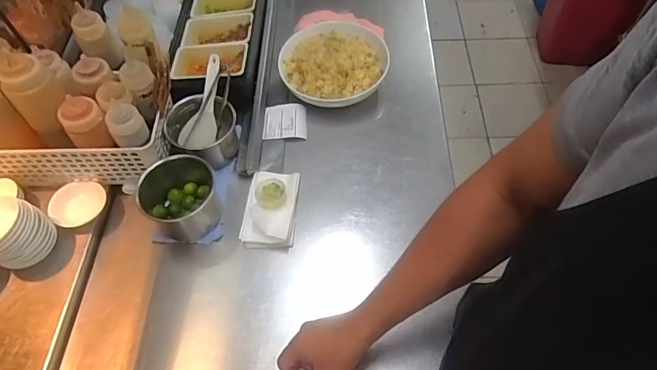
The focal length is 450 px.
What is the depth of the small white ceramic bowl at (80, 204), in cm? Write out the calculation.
Edges: (47, 204), (106, 204)
True span ≈ 9.6 cm
Span in the image = 106 − 47 = 59 px
Depth = focal length × true span / span in the image = 450 × 9.6 / 59 = 73.2 cm
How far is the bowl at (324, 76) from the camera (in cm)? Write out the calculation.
Edges: (277, 62), (390, 62)
True span ≈ 22.2 cm
Span in the image = 390 − 277 = 113 px
Depth = focal length × true span / span in the image = 450 × 22.2 / 113 = 88.4 cm
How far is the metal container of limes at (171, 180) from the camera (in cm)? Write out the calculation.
Edges: (179, 154), (179, 242)
True span ≈ 14.3 cm
Span in the image = 242 − 154 = 88 px
Depth = focal length × true span / span in the image = 450 × 14.3 / 88 = 73.1 cm
